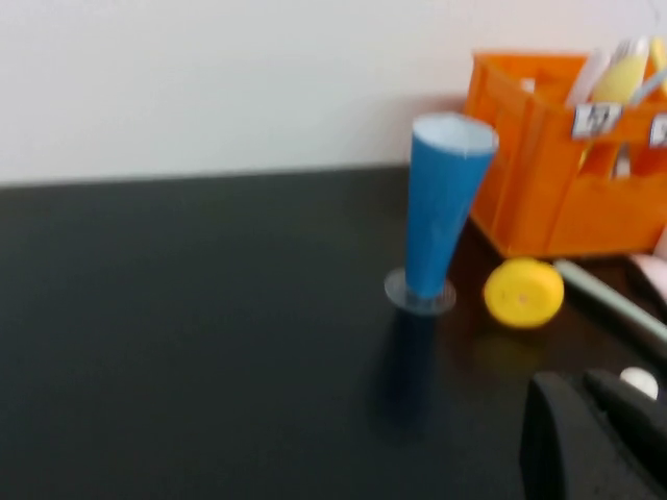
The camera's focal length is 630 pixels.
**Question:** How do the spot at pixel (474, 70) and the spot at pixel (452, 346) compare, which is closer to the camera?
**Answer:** For the spot at pixel (474, 70) versus the spot at pixel (452, 346), closer to the camera is the spot at pixel (452, 346).

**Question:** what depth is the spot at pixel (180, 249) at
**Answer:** The spot at pixel (180, 249) is at a depth of 17.6 in.

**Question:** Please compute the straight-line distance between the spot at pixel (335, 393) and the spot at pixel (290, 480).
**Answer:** The spot at pixel (290, 480) lies at a distance from the spot at pixel (335, 393) of about 2.3 in.

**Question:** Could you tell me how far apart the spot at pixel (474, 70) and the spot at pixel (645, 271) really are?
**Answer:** The distance of the spot at pixel (474, 70) from the spot at pixel (645, 271) is about 8.5 in.

